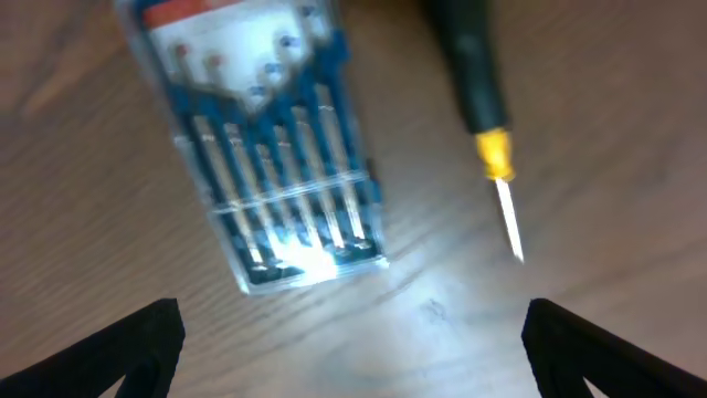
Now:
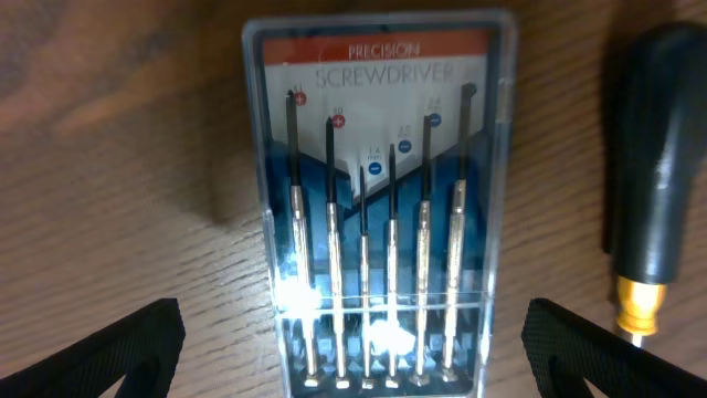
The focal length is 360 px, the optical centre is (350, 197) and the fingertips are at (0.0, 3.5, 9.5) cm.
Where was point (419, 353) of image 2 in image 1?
[334, 230]
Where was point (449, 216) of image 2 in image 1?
[319, 114]
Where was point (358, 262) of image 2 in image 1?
[262, 165]
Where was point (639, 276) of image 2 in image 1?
[480, 128]
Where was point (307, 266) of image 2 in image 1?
[227, 177]
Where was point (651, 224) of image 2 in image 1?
[473, 83]
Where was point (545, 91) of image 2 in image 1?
out of view
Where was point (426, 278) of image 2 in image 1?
[319, 166]
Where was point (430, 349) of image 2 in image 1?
[342, 227]
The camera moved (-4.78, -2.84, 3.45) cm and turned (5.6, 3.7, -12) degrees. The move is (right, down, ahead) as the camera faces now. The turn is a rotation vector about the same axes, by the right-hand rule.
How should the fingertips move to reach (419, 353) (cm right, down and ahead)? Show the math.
In image 1: (334, 230)
Lens distortion: small
Without the rotation = (334, 230) rotated by (-5.6, -3.7, 12) degrees = (300, 259)
Parallax in x = 300 - 419 = -119 px
Pixels from centre = 300 - 350 = -50 px
Depth = (focal length * move right - pixels from centre * move ahead) / parallax = (360 * (-4.78) - (-50) * 3.45) / (-119) = (-1720.8 - (-172.5)) / (-119) = -1548.3 / (-119) = 13.0 cm
Right of the camera = (x - centre x) * depth / focal length = (419 - 350) * 13.0 / 360 = 2.5 cm
Down from the camera = (y - centre y) * depth / focal length = (353 - 197) * 13.0 / 360 = 5.6 cm
From the fingertips = (right, down, depth) - fingertips = (2.5, 5.6, 13.0) - (0.0, 3.5, 9.5) = (2.5, 2.1, 3.5) cm
Between the fingers? no
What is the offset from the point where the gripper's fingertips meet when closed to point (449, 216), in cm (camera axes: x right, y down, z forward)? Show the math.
In image 1: (319, 114)
Lens distortion: small
Without the rotation = (319, 114) rotated by (-5.6, -3.7, 12) degrees = (310, 143)
Parallax in x = 310 - 449 = -139 px
Pixels from centre = 310 - 350 = -40 px
Depth = (focal length * move right - pixels from centre * move ahead) / parallax = (360 * (-4.78) - (-40) * 3.45) / (-139) = (-1720.8 - (-138)) / (-139) = -1582.8 / (-139) = 11.4 cm
Right of the camera = (x - centre x) * depth / focal length = (449 - 350) * 11.4 / 360 = 3.1 cm
Down from the camera = (y - centre y) * depth / focal length = (216 - 197) * 11.4 / 360 = 0.6 cm
From the fingertips = (right, down, depth) - fingertips = (3.1, 0.6, 11.4) - (0.0, 3.5, 9.5) = (3.1, -2.9, 1.9) cm
Between the fingers? no
